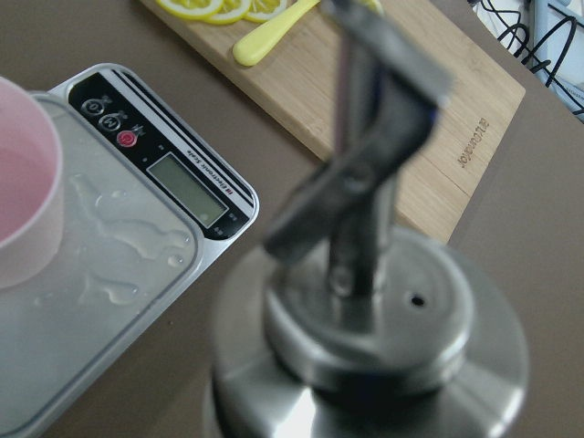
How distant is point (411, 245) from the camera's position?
0.483ft

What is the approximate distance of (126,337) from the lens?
0.719 feet

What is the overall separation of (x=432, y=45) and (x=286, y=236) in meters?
0.38

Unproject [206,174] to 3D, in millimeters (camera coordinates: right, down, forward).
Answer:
(-58, -29, 283)

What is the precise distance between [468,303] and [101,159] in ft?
0.69

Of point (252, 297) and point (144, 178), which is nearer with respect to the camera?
point (252, 297)

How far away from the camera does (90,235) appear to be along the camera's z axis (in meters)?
0.23

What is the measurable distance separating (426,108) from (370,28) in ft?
0.07

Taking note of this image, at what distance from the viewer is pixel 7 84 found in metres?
0.15

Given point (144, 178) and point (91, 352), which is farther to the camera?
point (144, 178)

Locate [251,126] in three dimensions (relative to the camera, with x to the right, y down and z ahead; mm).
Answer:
(-33, -72, 334)

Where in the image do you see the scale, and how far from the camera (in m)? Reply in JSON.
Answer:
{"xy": [109, 301], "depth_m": 0.220}

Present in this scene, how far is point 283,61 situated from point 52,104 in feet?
0.58

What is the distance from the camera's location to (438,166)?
14.54 inches

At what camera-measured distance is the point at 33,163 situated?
0.20 meters

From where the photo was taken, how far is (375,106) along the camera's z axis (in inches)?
3.83

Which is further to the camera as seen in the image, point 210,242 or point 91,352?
point 210,242

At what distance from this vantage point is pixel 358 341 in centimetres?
12.0
